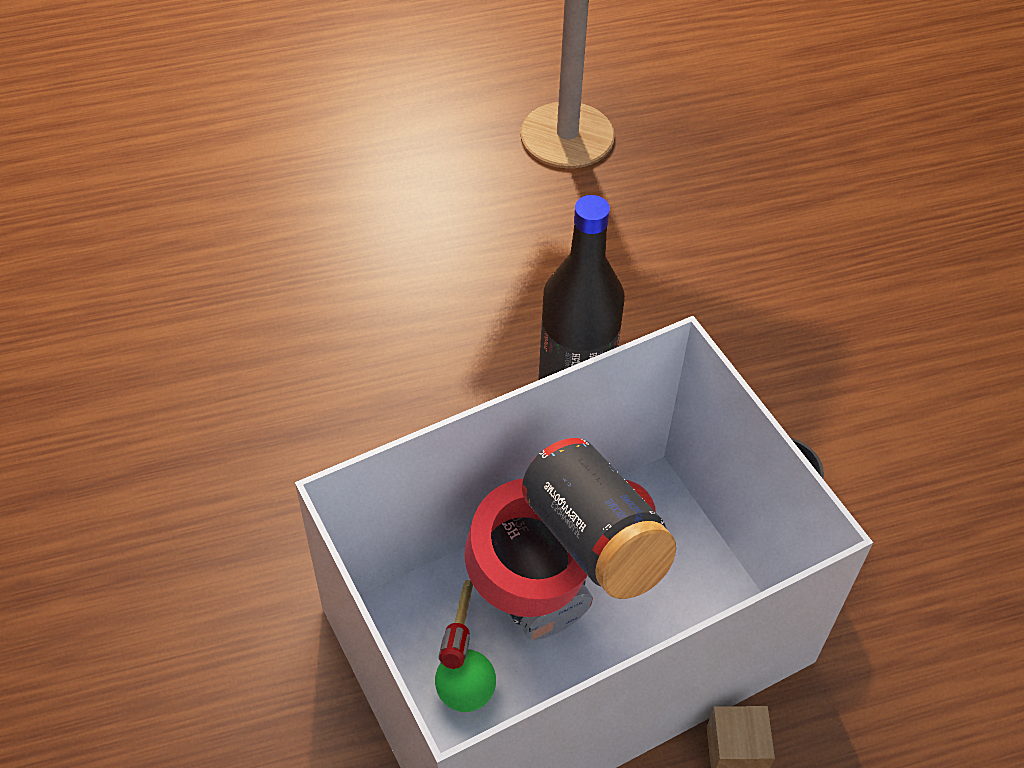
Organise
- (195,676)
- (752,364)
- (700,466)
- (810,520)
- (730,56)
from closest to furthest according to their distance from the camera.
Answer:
(810,520) → (195,676) → (700,466) → (752,364) → (730,56)

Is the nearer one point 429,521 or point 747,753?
point 747,753

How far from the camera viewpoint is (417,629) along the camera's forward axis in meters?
1.198

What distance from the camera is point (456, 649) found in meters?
1.105

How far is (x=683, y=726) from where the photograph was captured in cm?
113.4

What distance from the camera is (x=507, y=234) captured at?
1.504 metres

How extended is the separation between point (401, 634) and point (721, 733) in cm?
30.4

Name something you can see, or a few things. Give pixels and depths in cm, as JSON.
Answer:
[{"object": "bottle", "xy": [582, 296], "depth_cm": 116.8}, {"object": "block", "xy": [740, 737], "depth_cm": 109.6}]

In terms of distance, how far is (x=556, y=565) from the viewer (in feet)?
3.788

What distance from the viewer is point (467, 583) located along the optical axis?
1.196 metres

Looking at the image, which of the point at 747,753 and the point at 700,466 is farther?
the point at 700,466

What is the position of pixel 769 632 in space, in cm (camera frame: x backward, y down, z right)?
(-105.3, 20.3, 21.0)

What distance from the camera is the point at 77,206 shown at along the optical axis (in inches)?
59.78

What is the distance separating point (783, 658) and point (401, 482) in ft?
1.205

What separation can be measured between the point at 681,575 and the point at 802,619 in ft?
0.602

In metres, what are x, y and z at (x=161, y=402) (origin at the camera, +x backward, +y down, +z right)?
(-1.351, 0.019, -0.367)

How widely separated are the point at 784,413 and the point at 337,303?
0.502 metres

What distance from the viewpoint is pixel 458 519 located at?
120.4 centimetres
